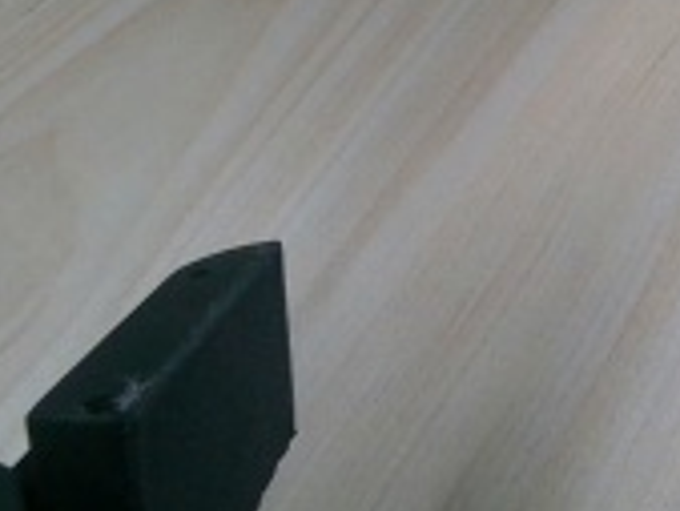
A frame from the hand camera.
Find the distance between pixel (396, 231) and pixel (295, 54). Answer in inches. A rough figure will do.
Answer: around 2 in
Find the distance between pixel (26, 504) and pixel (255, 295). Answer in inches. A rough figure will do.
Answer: around 1 in
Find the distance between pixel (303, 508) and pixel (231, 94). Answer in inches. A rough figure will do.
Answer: around 3 in
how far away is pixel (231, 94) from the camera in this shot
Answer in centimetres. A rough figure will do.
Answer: around 17 cm
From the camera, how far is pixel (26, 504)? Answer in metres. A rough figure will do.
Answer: around 0.07 m
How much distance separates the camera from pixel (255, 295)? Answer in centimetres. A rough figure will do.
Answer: around 9 cm
